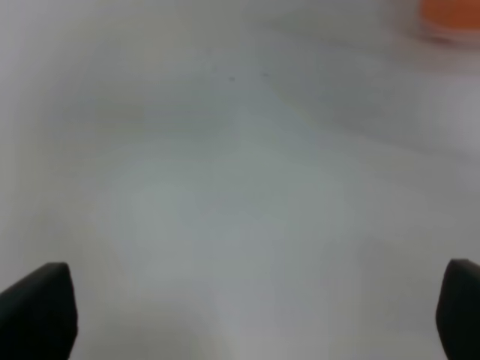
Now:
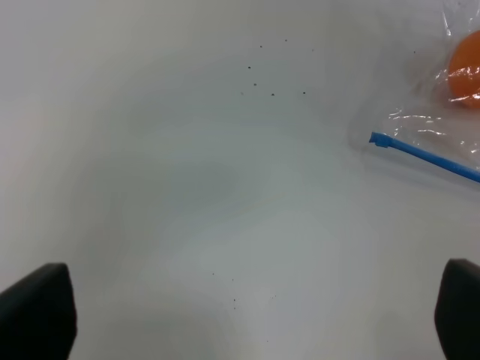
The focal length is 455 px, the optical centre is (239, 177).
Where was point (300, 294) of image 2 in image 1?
[273, 296]
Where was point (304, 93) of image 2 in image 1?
[262, 75]
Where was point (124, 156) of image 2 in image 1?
[77, 164]
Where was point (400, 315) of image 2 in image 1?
[371, 307]
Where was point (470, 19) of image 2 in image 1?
out of view
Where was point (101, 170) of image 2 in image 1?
[54, 183]
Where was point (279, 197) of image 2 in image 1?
[245, 195]
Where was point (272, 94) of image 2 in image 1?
[229, 79]
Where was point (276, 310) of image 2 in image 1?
[250, 315]
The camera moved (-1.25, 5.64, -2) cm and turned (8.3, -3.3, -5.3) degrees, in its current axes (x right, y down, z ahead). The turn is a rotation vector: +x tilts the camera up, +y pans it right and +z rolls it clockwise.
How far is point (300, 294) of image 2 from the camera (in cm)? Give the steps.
Match in image 1: (273, 296)
Lens distortion: small
With the camera's turn undone = (273, 296) rotated by (-8.3, 3.3, 5.3) degrees = (287, 375)
Disparity in y = 375 - 294 = 81 px
Pixels from centre = 375 - 177 = 198 px
Depth = (focal length × move down - pixels from centre × move ahead) / disparity = (455 × 5.64 - 198 × (-2)) / 81 = (2566.2 - (-396)) / 81 = 2962.2 / 81 = 36.6 cm
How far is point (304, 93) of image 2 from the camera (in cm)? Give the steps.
Match in image 1: (262, 75)
Lens distortion: small
With the camera's turn undone = (262, 75) rotated by (-8.3, 3.3, 5.3) degrees = (294, 146)
Disparity in y = 146 - 93 = 53 px
Pixels from centre = 146 - 177 = -31 px
Depth = (focal length × move down - pixels from centre × move ahead) / disparity = (455 × 5.64 - (-31) × (-2)) / 53 = (2566.2 - 62) / 53 = 2504.2 / 53 = 47.2 cm
